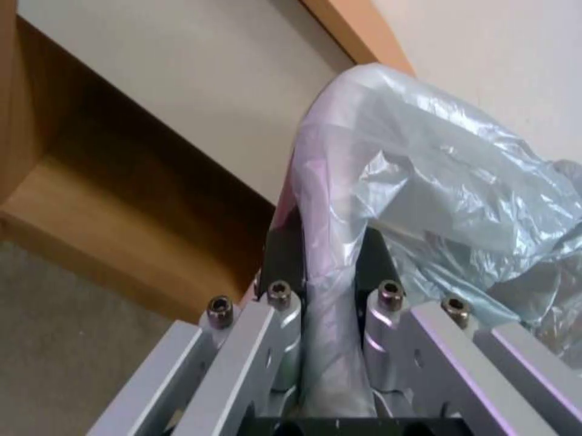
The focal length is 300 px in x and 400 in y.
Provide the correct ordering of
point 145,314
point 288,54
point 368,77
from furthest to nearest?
point 145,314
point 288,54
point 368,77

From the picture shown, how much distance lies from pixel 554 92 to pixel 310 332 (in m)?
0.792

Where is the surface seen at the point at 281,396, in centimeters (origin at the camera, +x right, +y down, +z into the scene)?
(-0.3, 4.4, 9.8)

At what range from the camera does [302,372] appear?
101 mm

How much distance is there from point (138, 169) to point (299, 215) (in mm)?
478

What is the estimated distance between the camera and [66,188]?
422 mm

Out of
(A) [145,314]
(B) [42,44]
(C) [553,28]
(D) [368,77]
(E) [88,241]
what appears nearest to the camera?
(D) [368,77]

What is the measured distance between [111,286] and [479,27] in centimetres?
73.4

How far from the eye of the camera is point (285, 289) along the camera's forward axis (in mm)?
96

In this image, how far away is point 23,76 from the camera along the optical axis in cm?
29.8

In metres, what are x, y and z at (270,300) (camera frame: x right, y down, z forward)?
(-0.007, 0.020, 0.095)

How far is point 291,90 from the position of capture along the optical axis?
0.876 ft

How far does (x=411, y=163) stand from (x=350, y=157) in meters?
0.032

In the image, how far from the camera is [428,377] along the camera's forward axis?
0.248ft

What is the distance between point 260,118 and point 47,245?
345mm

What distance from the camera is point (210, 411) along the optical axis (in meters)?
0.060

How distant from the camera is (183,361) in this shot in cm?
7.5

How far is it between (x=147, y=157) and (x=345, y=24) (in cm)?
44.1

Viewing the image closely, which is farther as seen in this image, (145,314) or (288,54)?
(145,314)

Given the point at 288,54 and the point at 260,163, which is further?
the point at 260,163

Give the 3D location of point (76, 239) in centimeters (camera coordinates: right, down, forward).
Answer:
(-29.3, 2.1, 40.0)

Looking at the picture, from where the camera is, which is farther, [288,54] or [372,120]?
[288,54]

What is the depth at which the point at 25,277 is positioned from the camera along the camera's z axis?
0.404m
